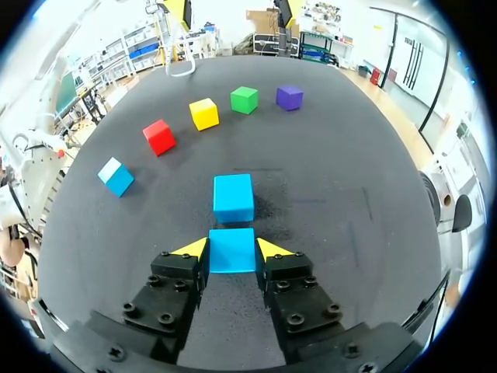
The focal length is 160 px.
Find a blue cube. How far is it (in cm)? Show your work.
Position in the image: (233, 199)
Opposite edges: (232, 175), (234, 222)
Apparent span = √((234 - 232)² + (222 - 175)²) = 47 px
Real span ≈ 3.9 cm
Depth = focal length · real span / apparent span = 160 · 3.9 / 47 = 13.3 cm
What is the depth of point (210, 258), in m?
0.094
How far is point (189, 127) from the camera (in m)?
0.219
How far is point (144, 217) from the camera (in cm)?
14.6
